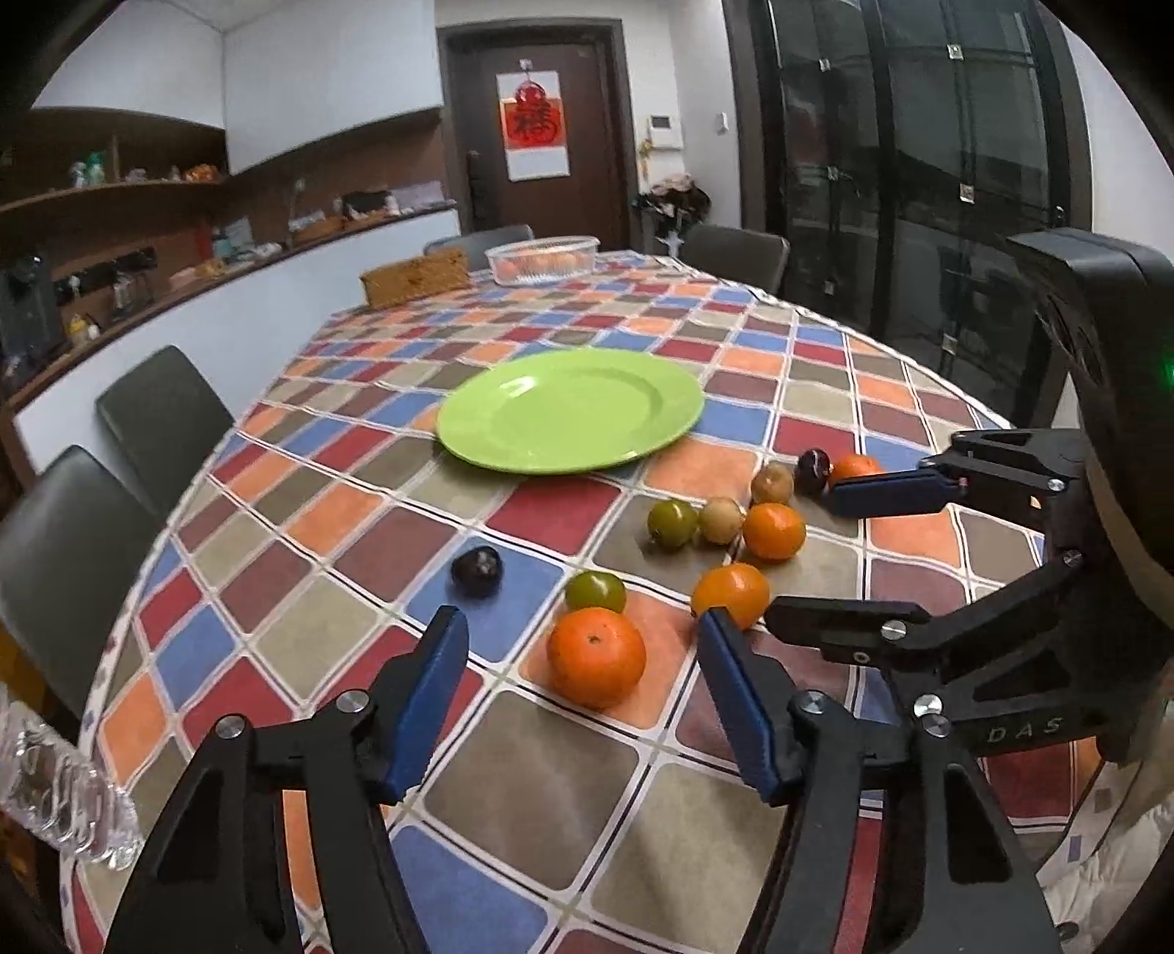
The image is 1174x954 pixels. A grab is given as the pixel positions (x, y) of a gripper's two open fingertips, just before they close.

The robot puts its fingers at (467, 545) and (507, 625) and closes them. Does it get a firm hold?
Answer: Yes

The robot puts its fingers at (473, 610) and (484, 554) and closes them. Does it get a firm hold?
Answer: Yes

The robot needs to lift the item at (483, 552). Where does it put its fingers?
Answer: [[445, 586], [519, 572]]

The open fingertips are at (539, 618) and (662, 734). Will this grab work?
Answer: Yes

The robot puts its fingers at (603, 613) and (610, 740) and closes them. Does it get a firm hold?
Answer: Yes

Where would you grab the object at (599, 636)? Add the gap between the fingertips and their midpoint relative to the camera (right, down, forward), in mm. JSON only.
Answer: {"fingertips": [[530, 680], [670, 663]], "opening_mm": 60, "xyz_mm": [8, 73, 180]}

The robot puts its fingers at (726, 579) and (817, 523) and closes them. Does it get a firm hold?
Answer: Yes

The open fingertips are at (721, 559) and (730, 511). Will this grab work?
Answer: Yes

